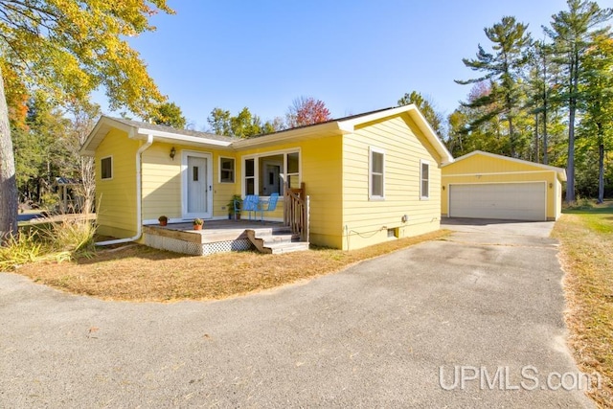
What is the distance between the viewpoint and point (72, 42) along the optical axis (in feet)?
33.3

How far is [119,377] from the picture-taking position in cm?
231

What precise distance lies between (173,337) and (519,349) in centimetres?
322

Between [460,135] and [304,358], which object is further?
[460,135]

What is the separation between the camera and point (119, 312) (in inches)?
143

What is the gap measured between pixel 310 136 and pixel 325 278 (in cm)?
373

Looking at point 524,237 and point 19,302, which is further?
point 524,237

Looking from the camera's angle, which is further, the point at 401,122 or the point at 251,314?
the point at 401,122

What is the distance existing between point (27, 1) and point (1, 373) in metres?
11.7

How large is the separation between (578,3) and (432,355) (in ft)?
105

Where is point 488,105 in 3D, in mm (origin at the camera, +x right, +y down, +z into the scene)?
(16714, -9037, 28297)

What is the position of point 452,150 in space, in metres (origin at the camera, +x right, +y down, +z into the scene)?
(15.34, -5.63, 32.44)

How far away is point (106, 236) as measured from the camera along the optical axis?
9.79 m

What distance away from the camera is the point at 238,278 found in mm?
4879

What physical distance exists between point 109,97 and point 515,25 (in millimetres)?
29119

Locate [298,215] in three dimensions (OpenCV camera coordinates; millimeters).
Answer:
(-201, 260, 7613)

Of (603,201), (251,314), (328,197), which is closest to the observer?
(251,314)

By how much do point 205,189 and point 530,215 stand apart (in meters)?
16.4

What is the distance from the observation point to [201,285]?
4.55 meters

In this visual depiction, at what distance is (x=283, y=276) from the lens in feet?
16.5

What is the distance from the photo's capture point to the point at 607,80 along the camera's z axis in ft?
76.7

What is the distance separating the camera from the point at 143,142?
784 centimetres

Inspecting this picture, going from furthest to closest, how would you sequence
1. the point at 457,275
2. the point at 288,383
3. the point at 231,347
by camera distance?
the point at 457,275
the point at 231,347
the point at 288,383
